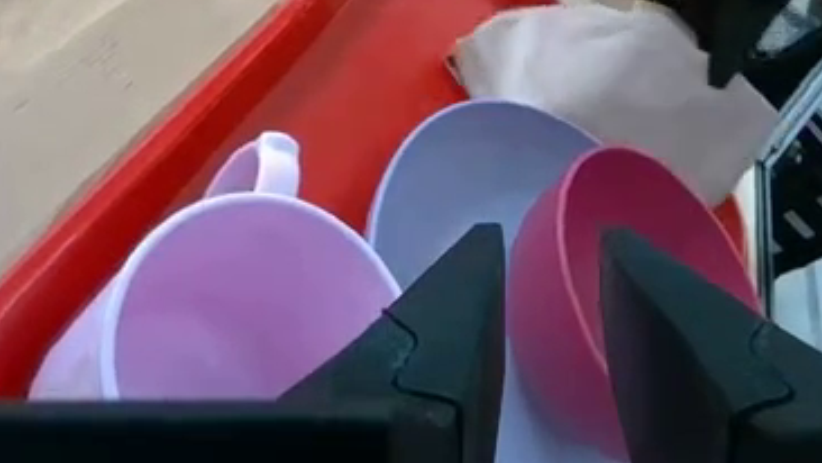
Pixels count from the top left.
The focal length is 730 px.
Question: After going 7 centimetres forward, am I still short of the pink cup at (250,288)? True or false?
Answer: True

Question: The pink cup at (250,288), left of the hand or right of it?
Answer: Left

